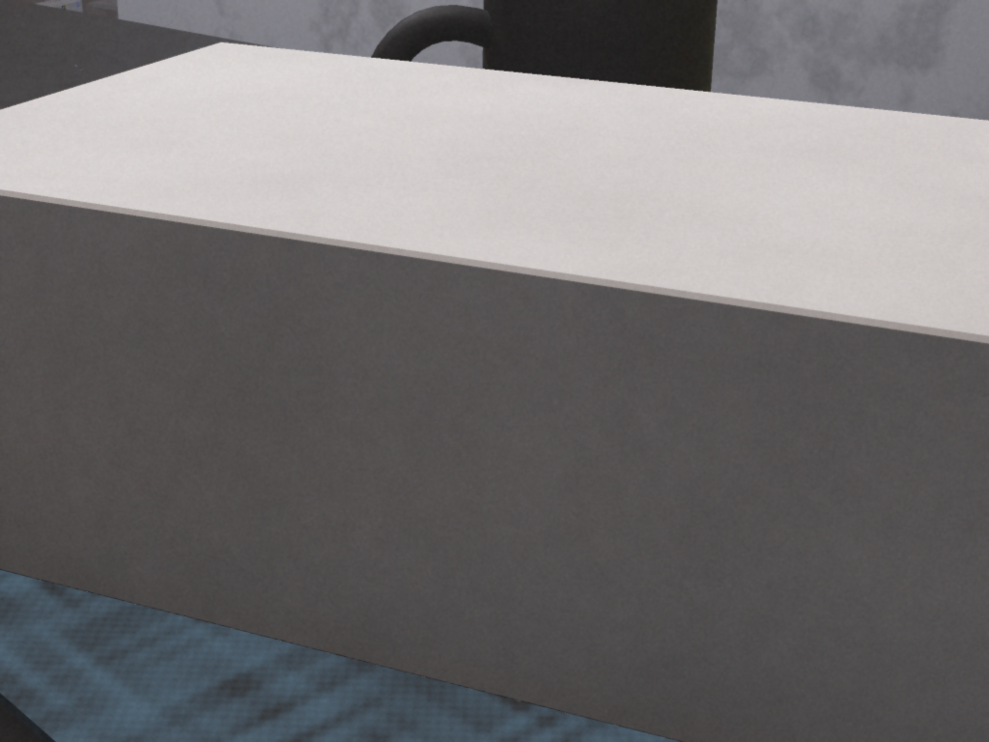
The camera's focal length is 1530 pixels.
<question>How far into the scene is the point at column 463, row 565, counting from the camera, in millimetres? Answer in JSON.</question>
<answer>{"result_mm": 255}</answer>
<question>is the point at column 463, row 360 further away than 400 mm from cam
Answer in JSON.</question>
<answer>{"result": false}</answer>
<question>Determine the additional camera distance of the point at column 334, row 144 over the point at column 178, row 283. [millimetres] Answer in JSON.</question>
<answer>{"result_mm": 42}</answer>
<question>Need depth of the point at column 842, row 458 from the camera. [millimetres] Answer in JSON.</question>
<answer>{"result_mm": 222}</answer>
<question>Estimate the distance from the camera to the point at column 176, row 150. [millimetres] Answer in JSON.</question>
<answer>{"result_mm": 293}</answer>
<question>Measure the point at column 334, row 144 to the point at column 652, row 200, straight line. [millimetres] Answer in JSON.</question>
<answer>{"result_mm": 69}</answer>
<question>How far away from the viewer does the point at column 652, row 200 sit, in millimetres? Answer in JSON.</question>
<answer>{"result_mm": 267}</answer>
